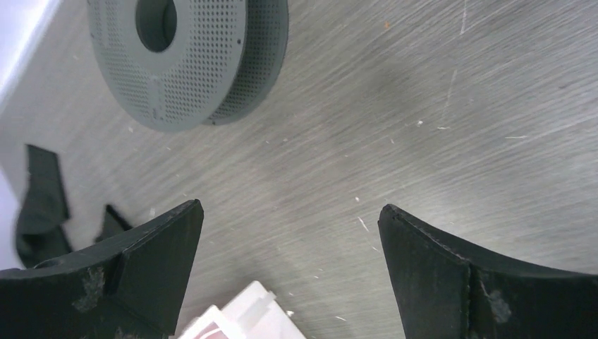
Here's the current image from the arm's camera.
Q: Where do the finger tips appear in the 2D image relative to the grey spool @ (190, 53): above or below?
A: Below
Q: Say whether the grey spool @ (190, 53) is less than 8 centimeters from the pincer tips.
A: No
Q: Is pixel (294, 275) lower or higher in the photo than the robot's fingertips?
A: Lower
